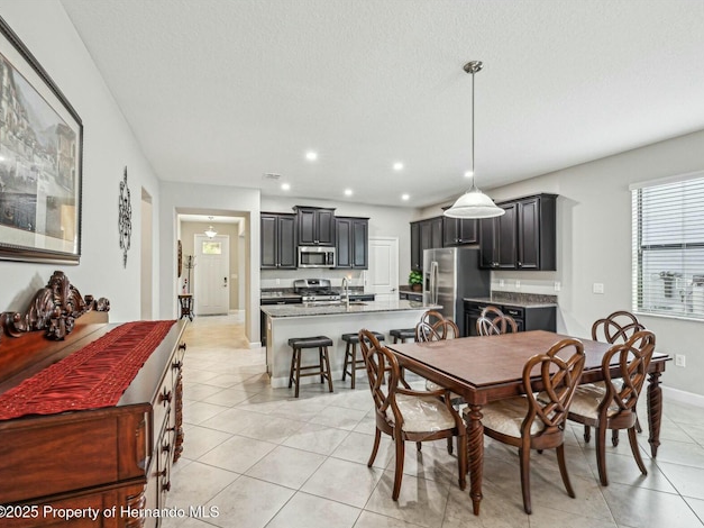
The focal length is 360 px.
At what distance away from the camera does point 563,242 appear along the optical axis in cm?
508

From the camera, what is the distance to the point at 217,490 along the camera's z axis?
7.23 ft

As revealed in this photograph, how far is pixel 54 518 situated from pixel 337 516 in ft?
4.84

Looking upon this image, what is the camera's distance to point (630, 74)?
2.61m

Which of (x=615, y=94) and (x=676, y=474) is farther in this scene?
(x=615, y=94)

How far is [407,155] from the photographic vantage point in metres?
4.52

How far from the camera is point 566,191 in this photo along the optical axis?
5.03 meters

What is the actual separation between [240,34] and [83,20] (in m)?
0.85

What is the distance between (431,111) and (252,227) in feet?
12.8

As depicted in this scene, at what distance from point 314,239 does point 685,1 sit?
5.70m

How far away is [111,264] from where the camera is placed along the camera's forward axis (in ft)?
9.36

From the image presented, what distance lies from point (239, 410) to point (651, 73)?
431cm

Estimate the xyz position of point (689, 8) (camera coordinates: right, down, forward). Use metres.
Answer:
(1.82, -1.38, 1.95)

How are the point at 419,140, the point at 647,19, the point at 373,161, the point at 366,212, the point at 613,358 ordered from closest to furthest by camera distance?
the point at 647,19
the point at 613,358
the point at 419,140
the point at 373,161
the point at 366,212

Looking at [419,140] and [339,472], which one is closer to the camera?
[339,472]

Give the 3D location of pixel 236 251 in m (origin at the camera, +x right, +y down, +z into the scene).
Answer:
(-3.46, -0.39, 10.80)

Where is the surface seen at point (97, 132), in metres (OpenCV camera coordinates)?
(-1.77, -0.92, 2.51)

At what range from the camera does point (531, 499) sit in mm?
2110

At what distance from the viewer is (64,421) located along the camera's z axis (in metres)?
0.86

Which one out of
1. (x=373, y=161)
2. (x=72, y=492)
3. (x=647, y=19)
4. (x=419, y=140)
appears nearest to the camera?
(x=72, y=492)

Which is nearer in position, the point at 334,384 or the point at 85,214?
the point at 85,214

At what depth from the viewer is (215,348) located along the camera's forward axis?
609 centimetres

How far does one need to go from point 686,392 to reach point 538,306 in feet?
5.61
